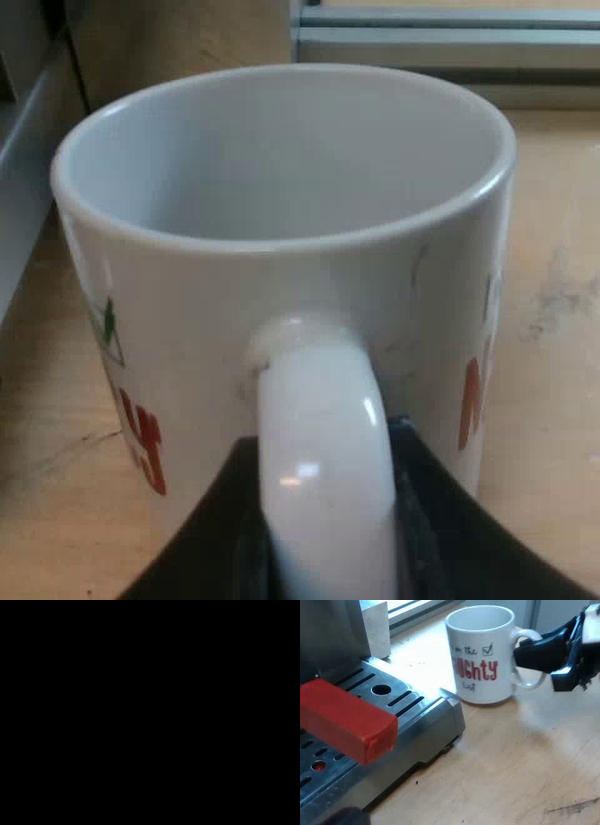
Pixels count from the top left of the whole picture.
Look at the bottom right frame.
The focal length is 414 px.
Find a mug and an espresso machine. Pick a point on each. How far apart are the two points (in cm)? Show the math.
Mug: pixel (481, 653), depth ≈ 46.6 cm
Espresso machine: pixel (422, 722), depth ≈ 39.7 cm
Offset in the image plane ≈ 9.5 cm
Depth offset = 46.6 - 39.7 = 6.9 cm
Total distance = √(offset in the image plane² + depth offset²) = √(9.5² + 6.9²) = 11.7 cm
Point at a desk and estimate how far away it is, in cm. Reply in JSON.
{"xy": [560, 773], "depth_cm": 44.9}
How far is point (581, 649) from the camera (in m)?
0.414
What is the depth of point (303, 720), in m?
0.183
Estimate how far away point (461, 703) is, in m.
0.522
